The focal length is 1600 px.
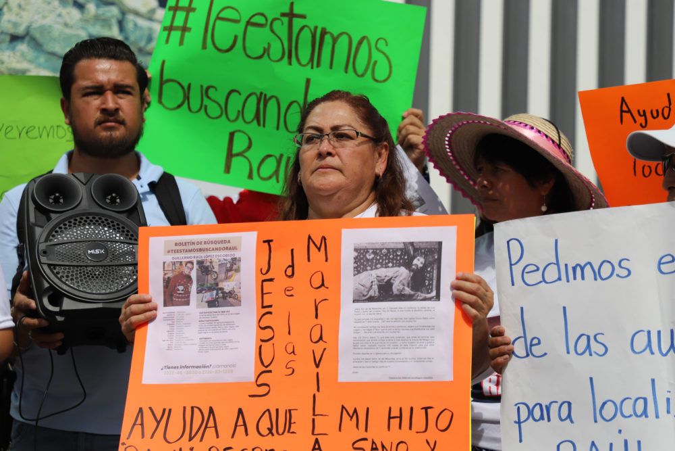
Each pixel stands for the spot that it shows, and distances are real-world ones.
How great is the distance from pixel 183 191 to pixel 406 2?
11.8 feet

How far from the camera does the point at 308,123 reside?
4879 mm

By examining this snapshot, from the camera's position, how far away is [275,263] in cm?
422

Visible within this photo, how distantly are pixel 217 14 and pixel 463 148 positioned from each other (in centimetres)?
138

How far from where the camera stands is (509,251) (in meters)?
4.14

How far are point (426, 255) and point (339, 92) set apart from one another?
1177 millimetres

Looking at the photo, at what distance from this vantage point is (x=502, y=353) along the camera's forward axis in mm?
4047

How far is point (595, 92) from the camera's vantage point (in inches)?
228

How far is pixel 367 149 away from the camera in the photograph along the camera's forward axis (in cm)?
483

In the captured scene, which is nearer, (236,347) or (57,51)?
(236,347)

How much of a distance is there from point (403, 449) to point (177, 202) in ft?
6.51

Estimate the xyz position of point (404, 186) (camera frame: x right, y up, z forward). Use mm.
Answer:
(212, 121, 5055)

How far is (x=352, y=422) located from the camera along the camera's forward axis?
3.87m

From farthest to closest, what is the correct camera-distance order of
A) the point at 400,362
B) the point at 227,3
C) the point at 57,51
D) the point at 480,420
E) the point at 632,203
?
the point at 57,51, the point at 227,3, the point at 632,203, the point at 480,420, the point at 400,362

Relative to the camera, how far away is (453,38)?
9.02 meters

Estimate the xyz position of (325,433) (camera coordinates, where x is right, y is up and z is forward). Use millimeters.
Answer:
(-29, -505, 3895)

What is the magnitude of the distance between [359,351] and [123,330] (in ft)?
2.30

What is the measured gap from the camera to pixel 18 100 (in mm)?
6828

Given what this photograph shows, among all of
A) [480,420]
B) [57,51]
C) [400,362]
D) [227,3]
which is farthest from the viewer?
[57,51]

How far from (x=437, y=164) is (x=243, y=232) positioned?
1811 millimetres

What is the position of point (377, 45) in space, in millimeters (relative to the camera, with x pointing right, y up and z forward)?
(162, 722, 6445)

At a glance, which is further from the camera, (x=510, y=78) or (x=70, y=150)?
(x=510, y=78)

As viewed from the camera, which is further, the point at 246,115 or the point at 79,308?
the point at 246,115
